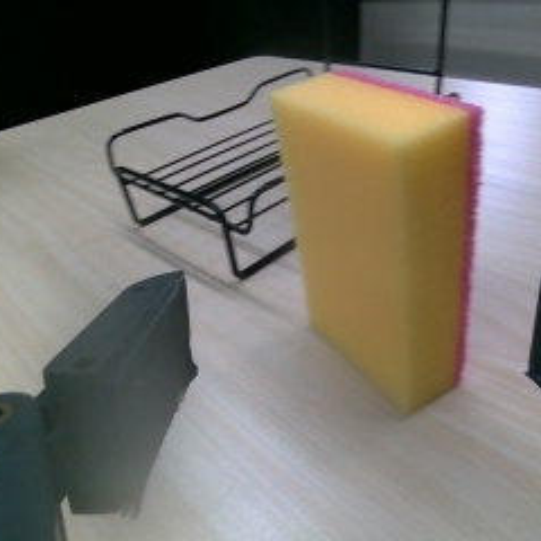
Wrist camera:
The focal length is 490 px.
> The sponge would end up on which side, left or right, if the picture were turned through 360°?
Right.
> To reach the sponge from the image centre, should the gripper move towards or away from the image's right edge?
Towards.
